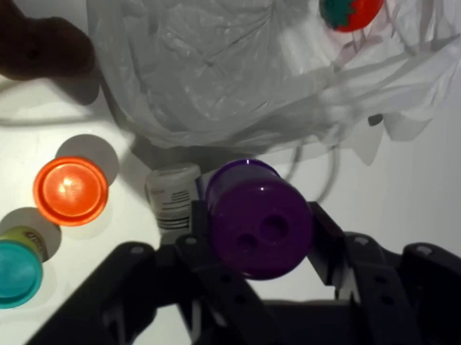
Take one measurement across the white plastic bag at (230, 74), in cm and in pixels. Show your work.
Real size: about 25.4 cm
Opposite edges: (103, 74), (454, 74)
Apparent size = 454 - 103 = 351 px
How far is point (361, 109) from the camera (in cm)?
26.0
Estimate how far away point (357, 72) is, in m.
0.273
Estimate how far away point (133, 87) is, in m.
0.262
